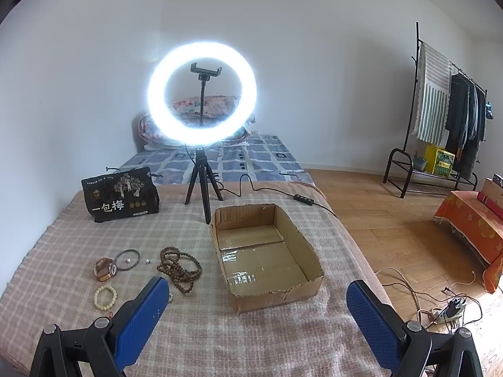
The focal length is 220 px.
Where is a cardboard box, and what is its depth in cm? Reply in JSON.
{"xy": [310, 253], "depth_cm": 40.5}
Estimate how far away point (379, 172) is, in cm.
200.6
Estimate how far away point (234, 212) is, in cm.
52.8
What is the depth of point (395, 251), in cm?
98.5
